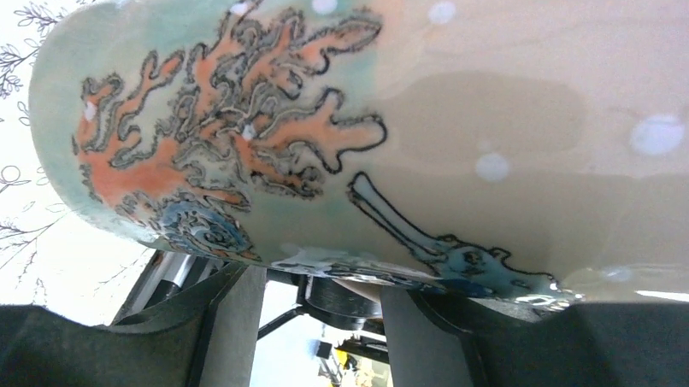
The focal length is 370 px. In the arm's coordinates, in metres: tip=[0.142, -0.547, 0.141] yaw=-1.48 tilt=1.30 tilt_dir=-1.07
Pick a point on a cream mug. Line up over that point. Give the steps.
Cream mug: at (421, 141)
Going straight down, the gripper lands at: (82, 205)
Gap right in the image ≈ -0.060 m, after correcting for the viewing angle (in raw pixels, the point is right of the landing spot)
Gap up in the image ≈ 0.067 m
Image right, in the arm's axes = (cos(yaw), sin(yaw)) = (cos(-1.48), sin(-1.48)) = (0.091, -0.996)
Image up, in the arm's axes = (-sin(yaw), cos(yaw)) = (0.996, 0.091)
Move = gap right · image right + gap up · image up = -0.060 · (0.091, -0.996) + 0.067 · (0.996, 0.091) = (0.061, 0.066) m
Goal = tip + move = (0.142, -0.547) + (0.061, 0.066) = (0.203, -0.481) m
Distance to move = √(0.061² + 0.066²) = 0.090 m
Lined up before moving (within 0.02 m)? 0.090 ≥ 0.02, so no
